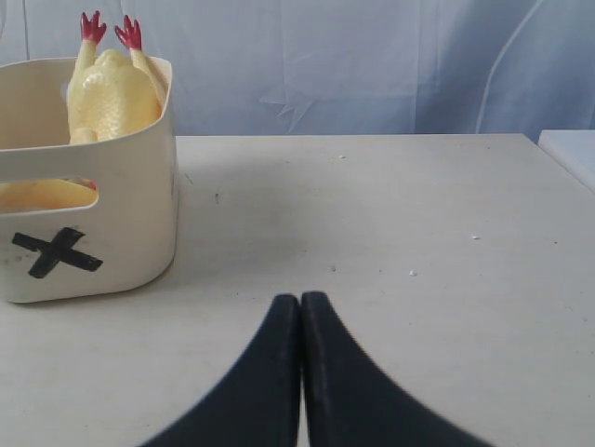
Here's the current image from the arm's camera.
The range from the camera to the surface at x=247, y=299 is 39.4 centimetres.
In this image, the depth of the surface at x=256, y=432 is roughly 6.2 centimetres.
Seen from the camera, the surface at x=224, y=65 lies at a depth of 75.4 centimetres.
As far as I can tell, the surface at x=445, y=384 is 32.4 centimetres from the camera.
